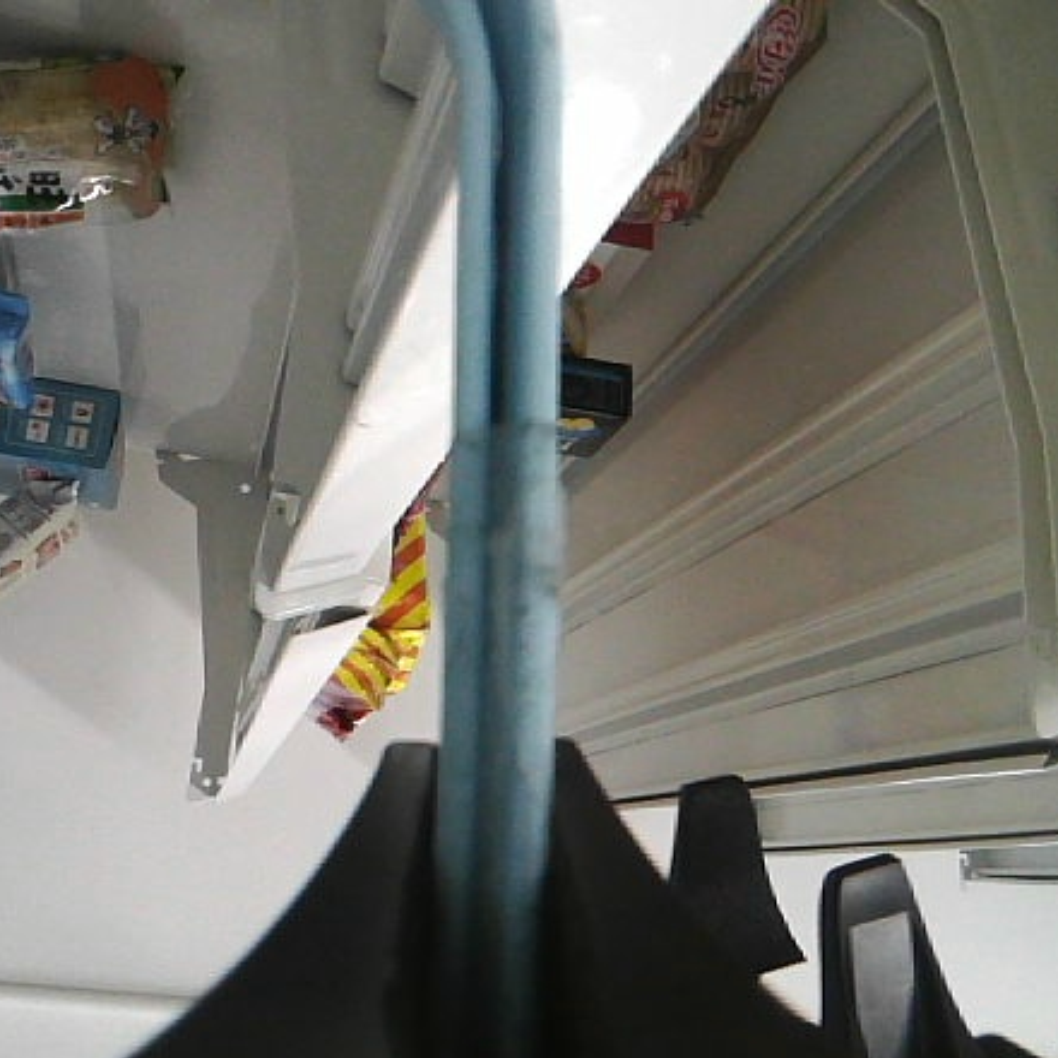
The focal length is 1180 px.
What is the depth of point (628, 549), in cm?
94.1
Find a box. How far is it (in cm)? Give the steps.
Pixel: (66, 438)
Edge pixels: (32, 480), (48, 378)
Size in the image = sqrt((48 - 32)^2 + (480 - 378)^2) = 103 px
True size ≈ 10.2 cm
Distance = focal length * true size / size in the image = 1180 * 10.2 / 103 = 116.9 cm
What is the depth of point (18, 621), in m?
1.362
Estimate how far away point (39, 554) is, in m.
1.164
